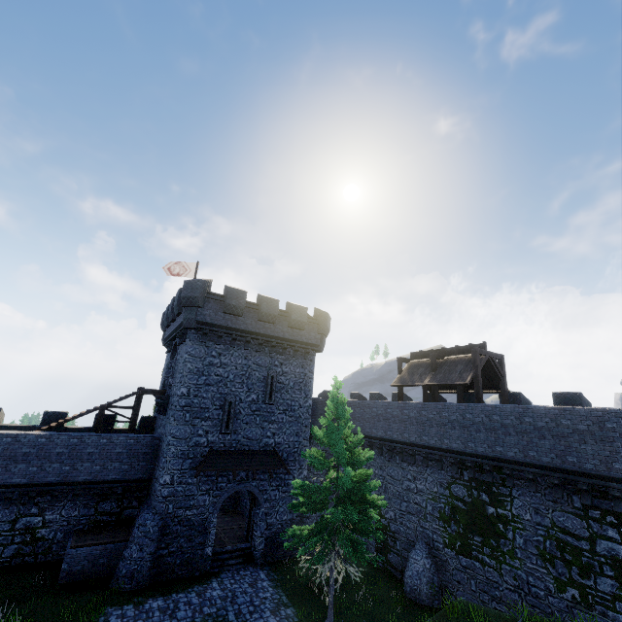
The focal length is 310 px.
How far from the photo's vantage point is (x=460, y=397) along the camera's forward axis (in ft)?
71.7

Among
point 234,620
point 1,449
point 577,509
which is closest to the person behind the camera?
point 577,509

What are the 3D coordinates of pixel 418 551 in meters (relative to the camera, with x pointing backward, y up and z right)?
(-18.06, -13.97, 6.24)

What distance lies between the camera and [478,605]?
1262 cm

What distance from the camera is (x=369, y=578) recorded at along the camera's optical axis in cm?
1839

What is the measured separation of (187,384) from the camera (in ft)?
64.5

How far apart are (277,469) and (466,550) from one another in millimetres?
11795

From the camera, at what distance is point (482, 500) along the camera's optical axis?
640 inches

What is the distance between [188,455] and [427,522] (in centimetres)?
1489

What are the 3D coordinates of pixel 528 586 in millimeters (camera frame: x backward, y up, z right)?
(-13891, -12306, 9702)

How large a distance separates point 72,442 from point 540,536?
984 inches

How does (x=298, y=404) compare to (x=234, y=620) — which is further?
(x=298, y=404)

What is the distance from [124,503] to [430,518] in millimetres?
18815

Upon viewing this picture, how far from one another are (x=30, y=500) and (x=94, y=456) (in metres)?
3.39

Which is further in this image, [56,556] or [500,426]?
[56,556]

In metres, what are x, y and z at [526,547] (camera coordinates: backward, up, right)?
(-14.26, -10.85, 9.87)

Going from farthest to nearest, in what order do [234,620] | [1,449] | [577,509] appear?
[1,449], [234,620], [577,509]

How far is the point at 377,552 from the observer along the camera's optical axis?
21062 mm

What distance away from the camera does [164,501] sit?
17.7m

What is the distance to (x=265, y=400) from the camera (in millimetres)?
22047

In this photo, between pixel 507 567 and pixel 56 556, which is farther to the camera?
pixel 56 556

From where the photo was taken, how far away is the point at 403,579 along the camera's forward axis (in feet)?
62.4

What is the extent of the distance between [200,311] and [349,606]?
1811cm
